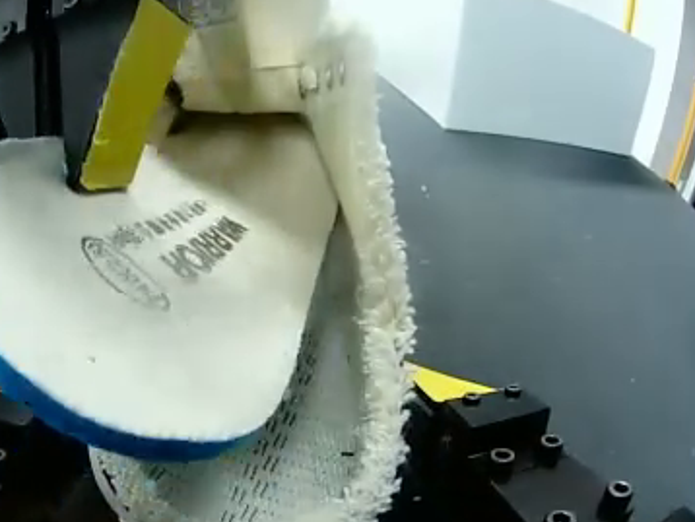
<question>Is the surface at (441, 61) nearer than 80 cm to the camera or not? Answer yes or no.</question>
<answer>Yes.</answer>
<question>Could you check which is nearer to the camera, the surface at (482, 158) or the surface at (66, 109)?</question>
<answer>The surface at (66, 109).</answer>
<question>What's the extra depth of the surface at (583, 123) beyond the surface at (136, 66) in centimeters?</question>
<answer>31.5 cm.</answer>
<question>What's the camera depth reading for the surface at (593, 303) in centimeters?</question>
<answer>18.4 cm.</answer>
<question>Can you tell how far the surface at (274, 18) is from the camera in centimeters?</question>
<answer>14.6 cm.</answer>
